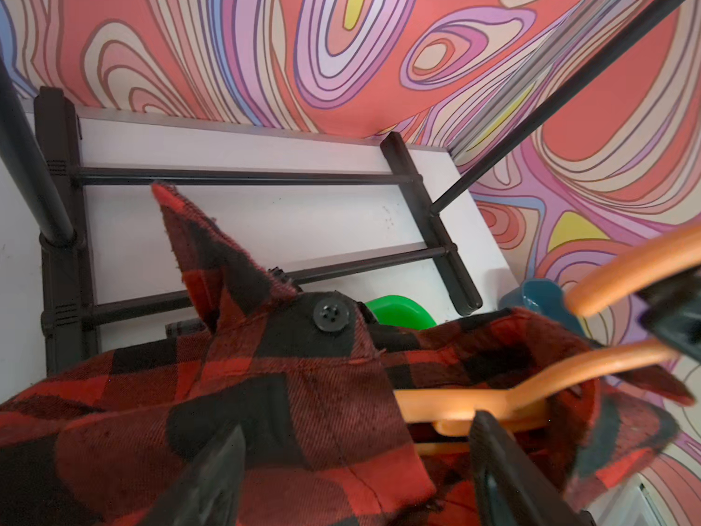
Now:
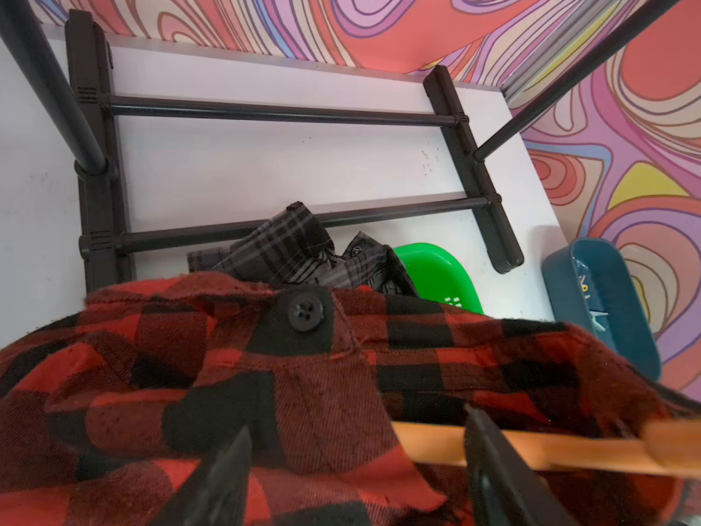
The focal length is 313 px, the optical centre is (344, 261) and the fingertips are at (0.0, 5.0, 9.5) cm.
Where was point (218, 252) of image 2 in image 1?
[198, 322]
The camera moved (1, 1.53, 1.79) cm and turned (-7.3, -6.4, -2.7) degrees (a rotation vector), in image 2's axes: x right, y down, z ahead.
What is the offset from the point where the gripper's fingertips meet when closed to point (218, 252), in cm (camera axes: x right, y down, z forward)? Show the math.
Match in image 1: (198, 322)
Lens distortion: small, but non-square pixels can throw off triangulation
Depth by eye ≈ 24.9 cm
Right of the camera = (x - centre x) × depth / focal length = (218 - 344) × 24.9 / 313 = -10.0 cm
Down from the camera = (y - centre y) × depth / focal length = (252 - 261) × 24.9 / 313 = -0.7 cm
From the fingertips = (right, down, depth) - fingertips = (-10.0, -0.7, 24.9) - (0.0, 5.0, 9.5) = (-10.0, -5.7, 15.4) cm
Between the fingers? no
